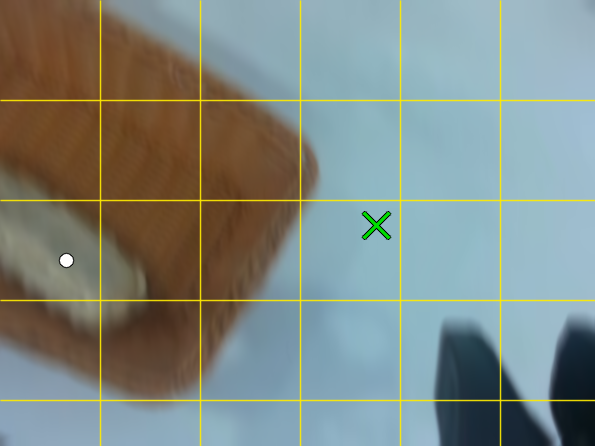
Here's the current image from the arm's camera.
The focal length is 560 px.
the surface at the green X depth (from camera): 19 inches.
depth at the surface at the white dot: 14 inches.
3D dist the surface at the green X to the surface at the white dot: 9 inches.
